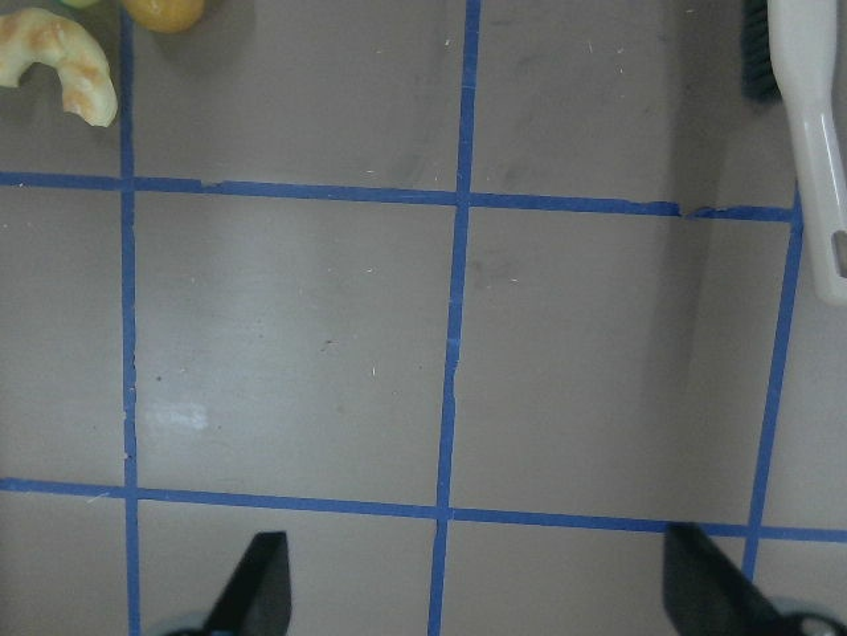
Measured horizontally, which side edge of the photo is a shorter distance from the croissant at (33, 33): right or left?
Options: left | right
left
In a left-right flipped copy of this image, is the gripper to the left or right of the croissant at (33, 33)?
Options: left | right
left
